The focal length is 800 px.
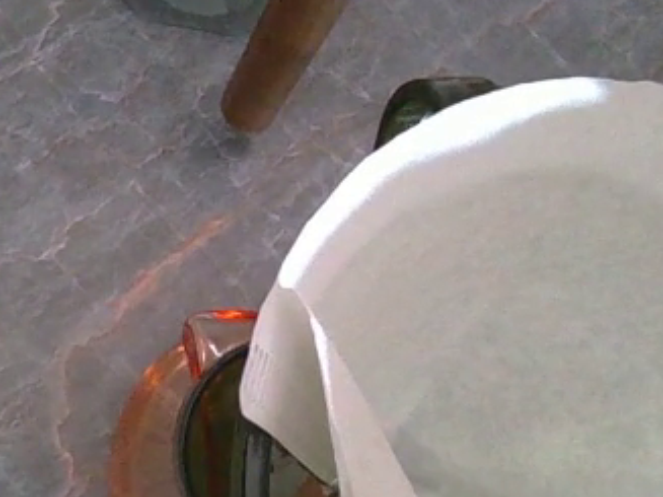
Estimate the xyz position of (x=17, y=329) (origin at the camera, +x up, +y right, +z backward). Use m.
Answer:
(-0.026, -0.102, -0.247)

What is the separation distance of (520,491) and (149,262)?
152mm

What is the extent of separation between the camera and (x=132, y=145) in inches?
10.93

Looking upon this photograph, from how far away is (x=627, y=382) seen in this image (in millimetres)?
151

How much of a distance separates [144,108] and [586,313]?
0.186m

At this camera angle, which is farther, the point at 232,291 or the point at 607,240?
the point at 232,291

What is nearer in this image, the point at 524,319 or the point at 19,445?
the point at 524,319

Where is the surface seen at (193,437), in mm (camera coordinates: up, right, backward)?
(-41, -30, -168)

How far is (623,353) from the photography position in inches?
5.89

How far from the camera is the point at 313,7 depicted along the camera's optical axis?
0.221 meters

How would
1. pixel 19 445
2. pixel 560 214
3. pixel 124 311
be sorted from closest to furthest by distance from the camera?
pixel 560 214, pixel 19 445, pixel 124 311

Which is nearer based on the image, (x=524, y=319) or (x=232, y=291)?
(x=524, y=319)

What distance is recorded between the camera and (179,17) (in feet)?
0.966

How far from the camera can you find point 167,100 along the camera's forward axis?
28.7 cm

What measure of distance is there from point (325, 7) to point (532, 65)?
0.150 metres

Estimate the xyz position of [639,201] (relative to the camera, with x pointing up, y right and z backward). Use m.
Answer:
(0.007, 0.047, -0.133)

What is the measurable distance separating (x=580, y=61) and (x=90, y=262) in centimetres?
22.0

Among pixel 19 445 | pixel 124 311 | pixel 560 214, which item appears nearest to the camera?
pixel 560 214

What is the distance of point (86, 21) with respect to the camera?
0.931 ft

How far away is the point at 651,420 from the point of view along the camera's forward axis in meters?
0.152

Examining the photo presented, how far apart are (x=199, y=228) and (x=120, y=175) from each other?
0.108ft

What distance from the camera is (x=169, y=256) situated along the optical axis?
272 mm
